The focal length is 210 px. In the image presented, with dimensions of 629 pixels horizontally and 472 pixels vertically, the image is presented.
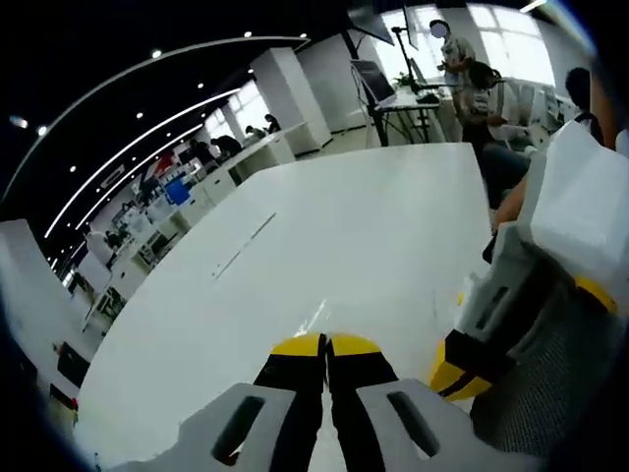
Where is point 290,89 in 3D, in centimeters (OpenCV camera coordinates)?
(-64.8, -314.6, 364.4)

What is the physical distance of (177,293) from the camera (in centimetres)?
52.9

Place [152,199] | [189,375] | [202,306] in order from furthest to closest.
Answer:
[152,199], [202,306], [189,375]

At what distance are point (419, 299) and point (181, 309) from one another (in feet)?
1.860

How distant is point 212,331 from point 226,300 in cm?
8.2

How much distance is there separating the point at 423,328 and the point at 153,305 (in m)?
0.802

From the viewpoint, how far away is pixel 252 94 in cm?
470.4

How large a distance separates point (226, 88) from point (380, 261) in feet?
21.671

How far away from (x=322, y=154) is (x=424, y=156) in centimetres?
366.1

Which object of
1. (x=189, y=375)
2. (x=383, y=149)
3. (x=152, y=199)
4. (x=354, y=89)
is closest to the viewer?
(x=189, y=375)

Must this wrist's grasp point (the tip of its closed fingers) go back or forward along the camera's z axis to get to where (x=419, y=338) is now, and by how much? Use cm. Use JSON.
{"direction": "forward", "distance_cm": 9.2}

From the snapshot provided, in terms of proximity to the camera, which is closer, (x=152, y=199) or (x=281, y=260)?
(x=281, y=260)

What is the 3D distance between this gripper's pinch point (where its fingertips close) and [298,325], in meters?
0.203

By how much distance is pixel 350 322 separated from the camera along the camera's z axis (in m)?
0.277

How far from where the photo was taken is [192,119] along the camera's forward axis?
206.17 inches

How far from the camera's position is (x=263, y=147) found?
2961 mm

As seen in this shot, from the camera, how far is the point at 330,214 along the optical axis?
0.514m

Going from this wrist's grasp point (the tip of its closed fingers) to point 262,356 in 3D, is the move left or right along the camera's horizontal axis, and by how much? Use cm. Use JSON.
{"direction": "left", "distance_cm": 8.8}

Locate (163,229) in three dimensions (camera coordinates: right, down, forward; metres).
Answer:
(-3.250, -0.145, 3.424)

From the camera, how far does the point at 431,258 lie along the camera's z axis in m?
0.299

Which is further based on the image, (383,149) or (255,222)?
(383,149)

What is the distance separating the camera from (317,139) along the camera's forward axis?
435.1cm

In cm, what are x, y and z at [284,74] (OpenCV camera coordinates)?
(-77.6, -348.6, 343.4)

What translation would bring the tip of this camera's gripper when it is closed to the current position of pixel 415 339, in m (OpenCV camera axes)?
(0.120, 0.078, 0.093)

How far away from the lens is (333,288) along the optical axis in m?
0.336

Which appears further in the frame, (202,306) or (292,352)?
(202,306)

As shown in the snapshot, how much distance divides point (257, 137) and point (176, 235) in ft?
9.700
